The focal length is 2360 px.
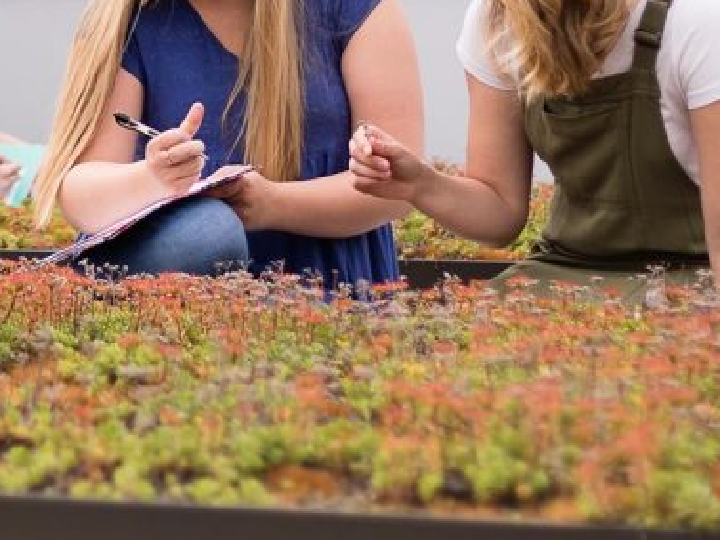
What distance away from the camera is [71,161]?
4781 millimetres

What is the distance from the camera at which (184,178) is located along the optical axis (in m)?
4.47

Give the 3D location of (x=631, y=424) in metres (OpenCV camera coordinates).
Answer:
(0.37, 0.21, 3.23)

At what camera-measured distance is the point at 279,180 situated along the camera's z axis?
4.82 meters

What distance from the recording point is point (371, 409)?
3494 mm

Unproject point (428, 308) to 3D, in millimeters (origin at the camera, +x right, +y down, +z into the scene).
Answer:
(123, 68, 4259)

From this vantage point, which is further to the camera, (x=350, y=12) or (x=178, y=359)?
(x=350, y=12)

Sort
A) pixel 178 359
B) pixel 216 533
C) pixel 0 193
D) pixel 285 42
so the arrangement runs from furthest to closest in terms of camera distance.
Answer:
pixel 0 193 > pixel 285 42 > pixel 178 359 > pixel 216 533

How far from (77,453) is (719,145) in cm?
142

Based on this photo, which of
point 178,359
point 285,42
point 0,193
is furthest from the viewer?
point 0,193

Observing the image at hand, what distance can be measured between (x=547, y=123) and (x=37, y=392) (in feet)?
4.03

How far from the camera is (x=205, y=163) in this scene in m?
4.87

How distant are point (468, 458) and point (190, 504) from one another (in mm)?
431

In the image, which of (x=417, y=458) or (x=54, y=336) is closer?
(x=417, y=458)

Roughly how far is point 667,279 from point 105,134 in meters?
1.21

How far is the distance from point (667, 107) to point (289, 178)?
889 mm

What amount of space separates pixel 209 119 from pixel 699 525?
86.7 inches

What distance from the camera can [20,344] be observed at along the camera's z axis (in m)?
4.17

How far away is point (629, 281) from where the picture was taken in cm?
444

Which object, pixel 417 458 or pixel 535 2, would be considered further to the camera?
pixel 535 2

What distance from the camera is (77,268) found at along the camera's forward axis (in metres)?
4.78

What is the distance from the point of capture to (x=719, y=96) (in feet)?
13.7

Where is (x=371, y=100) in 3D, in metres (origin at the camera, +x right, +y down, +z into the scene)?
(0.02, -0.35, 4.81)
